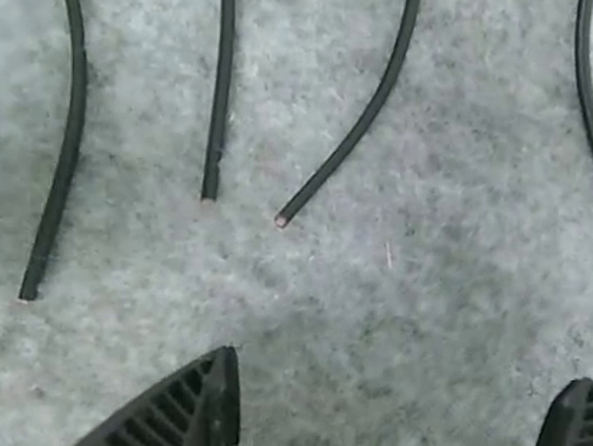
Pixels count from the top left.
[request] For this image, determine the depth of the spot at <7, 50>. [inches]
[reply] 6.1 in
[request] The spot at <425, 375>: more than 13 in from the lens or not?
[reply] Nope
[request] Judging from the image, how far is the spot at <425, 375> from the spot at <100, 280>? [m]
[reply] 0.082 m
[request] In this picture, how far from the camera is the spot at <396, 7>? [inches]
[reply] 7.2 in
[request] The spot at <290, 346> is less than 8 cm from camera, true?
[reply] Nope
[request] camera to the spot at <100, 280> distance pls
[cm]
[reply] 14.7 cm
